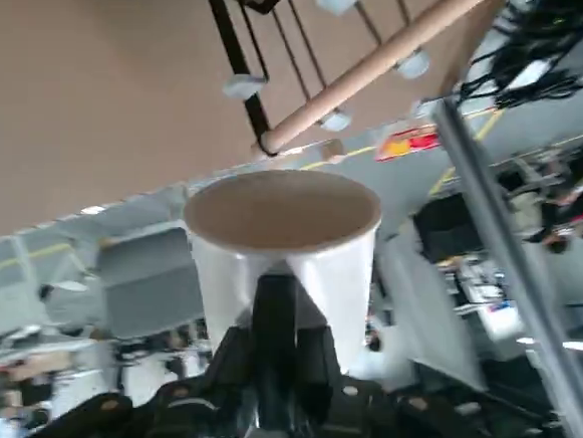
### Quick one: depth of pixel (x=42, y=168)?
It's roughly 52.3 cm from the lens.

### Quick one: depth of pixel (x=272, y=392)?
It's roughly 11.6 cm from the lens.

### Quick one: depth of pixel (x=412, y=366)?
It's roughly 568.3 cm from the lens.

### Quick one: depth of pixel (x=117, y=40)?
It's roughly 37.0 cm from the lens.

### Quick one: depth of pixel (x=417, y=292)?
It's roughly 533.6 cm from the lens.

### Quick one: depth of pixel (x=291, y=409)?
It's roughly 11.6 cm from the lens.

